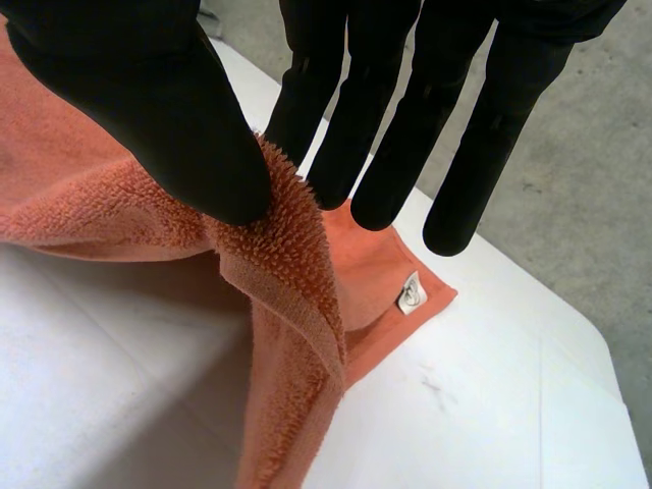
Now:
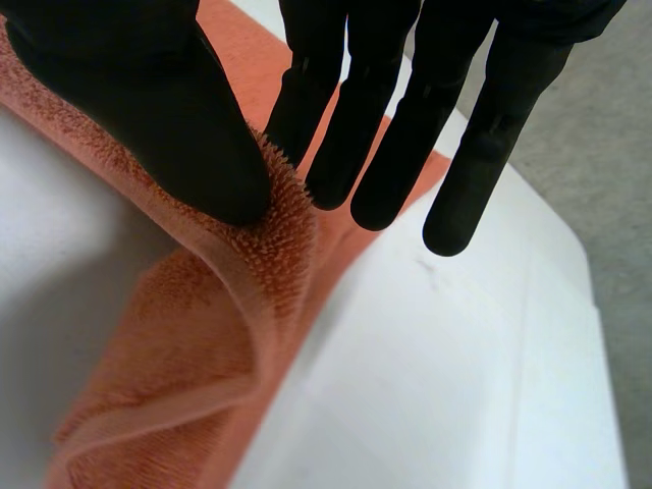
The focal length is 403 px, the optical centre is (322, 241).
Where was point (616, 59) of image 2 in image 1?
[589, 164]
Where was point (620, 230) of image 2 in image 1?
[636, 315]
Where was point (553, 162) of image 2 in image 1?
[554, 256]
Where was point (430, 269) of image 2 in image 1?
[436, 389]
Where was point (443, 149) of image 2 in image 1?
[443, 260]
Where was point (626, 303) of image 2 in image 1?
out of view
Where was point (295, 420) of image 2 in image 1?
out of view
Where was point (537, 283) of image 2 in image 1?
[552, 385]
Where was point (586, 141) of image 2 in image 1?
[580, 234]
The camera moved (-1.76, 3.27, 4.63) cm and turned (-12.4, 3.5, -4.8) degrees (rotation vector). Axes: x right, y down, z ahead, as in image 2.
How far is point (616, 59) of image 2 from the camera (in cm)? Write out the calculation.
Match in image 1: (589, 164)
Lens distortion: small
Without the rotation = (589, 164) rotated by (12.4, -3.5, 4.8) degrees = (579, 96)
Parallax in x = 579 - 616 = -37 px
Pixels from centre = 579 - 322 = 257 px
Depth = (focal length · move right - pixels from centre · move ahead) / parallax = (403 · (-1.76) - 257 · 4.63) / (-37) = (-709.28 - 1189.91) / (-37) = -1899.19 / (-37) = 51.3 cm
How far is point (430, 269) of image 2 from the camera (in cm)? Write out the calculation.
Match in image 1: (436, 389)
Lens distortion: small
Without the rotation = (436, 389) rotated by (12.4, -3.5, 4.8) degrees = (396, 302)
Parallax in x = 396 - 430 = -34 px
Pixels from centre = 396 - 322 = 74 px
Depth = (focal length · move right - pixels from centre · move ahead) / parallax = (403 · (-1.76) - 74 · 4.63) / (-34) = (-709.28 - 342.62) / (-34) = -1051.9 / (-34) = 30.9 cm
